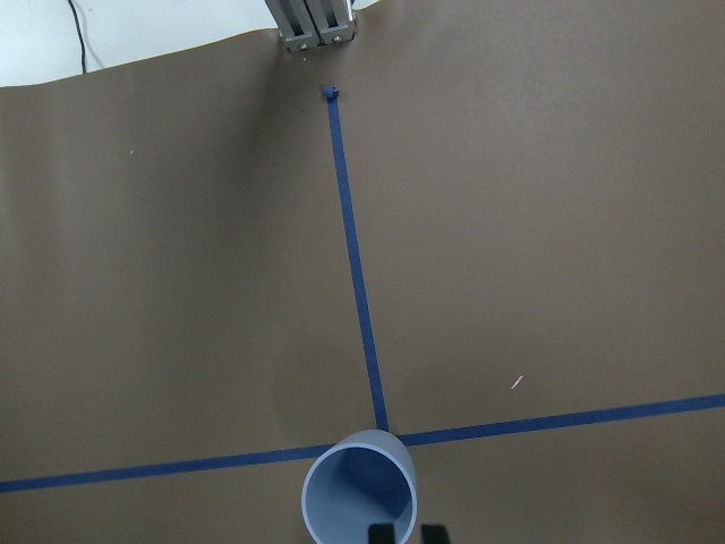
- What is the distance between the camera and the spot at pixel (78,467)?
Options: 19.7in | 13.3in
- 19.7in
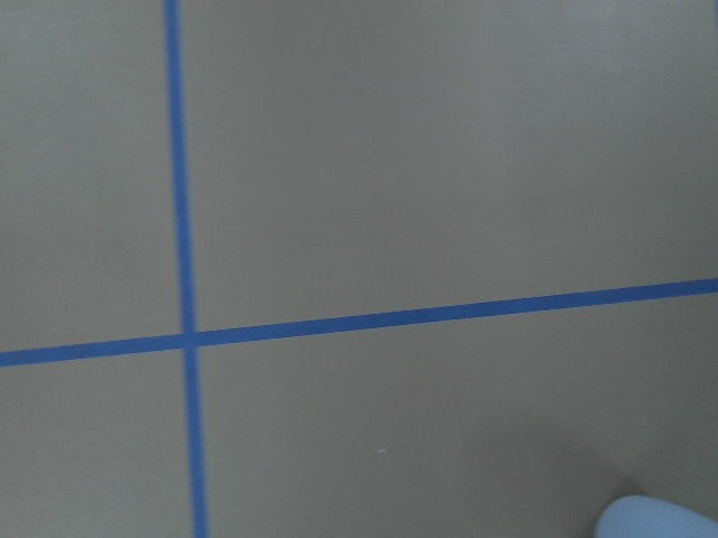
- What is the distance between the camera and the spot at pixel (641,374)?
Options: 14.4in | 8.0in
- 14.4in
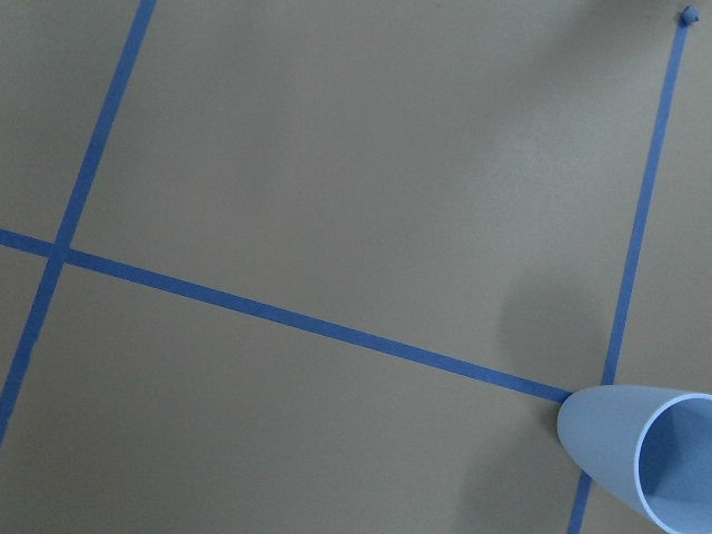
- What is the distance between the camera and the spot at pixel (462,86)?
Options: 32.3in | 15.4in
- 15.4in
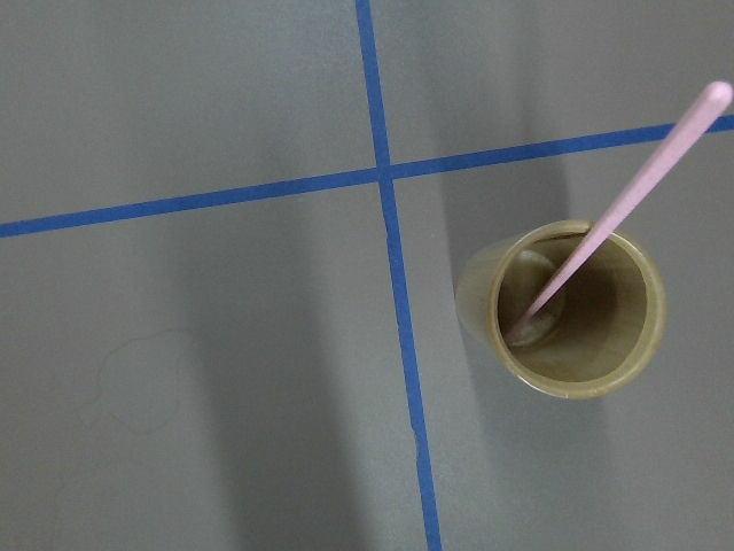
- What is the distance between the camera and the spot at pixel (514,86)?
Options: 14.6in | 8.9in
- 14.6in
